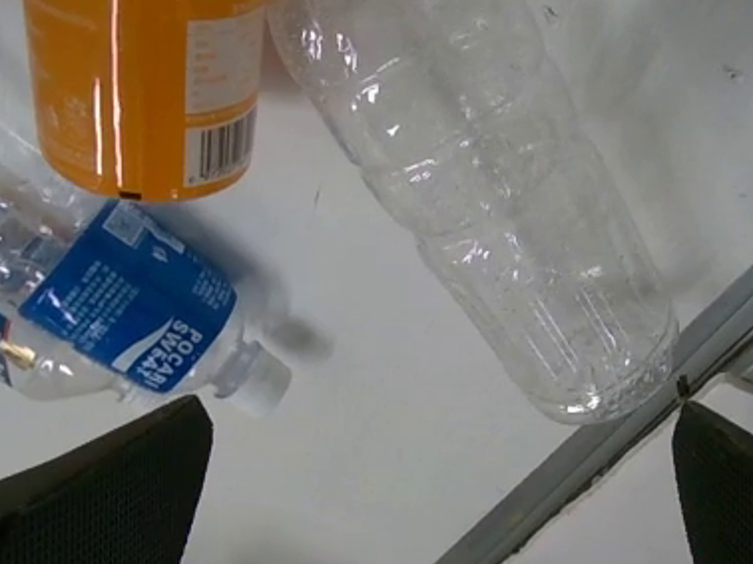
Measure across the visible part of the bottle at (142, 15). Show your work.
Actual size: about 6.2 cm
Edge pixels: (24, 15), (261, 15)
Size in pixels = 261 - 24 = 237 px
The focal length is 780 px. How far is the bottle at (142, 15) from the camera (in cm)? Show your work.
Depth = focal length * actual size / size in pixels = 780 * 6.2 / 237 = 20.4 cm
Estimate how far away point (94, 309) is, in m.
0.32
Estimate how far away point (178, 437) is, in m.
0.13
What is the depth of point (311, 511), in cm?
56.9
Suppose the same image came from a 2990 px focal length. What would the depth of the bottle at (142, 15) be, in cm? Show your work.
Depth = focal length * actual size / size in pixels = 2990 * 6.2 / 237 = 78.2 cm
